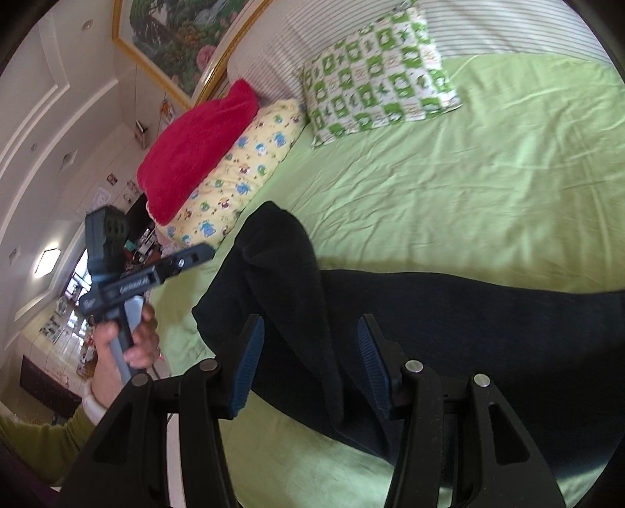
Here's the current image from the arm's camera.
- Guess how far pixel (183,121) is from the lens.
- Approx. 53.4 centimeters
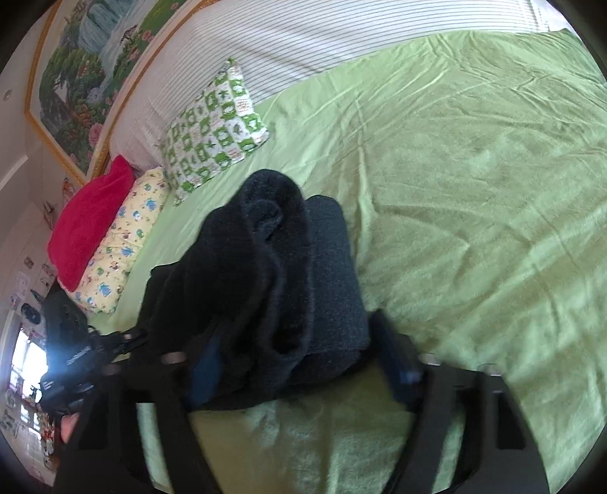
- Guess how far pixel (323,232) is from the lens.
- Approx. 13.8 centimeters
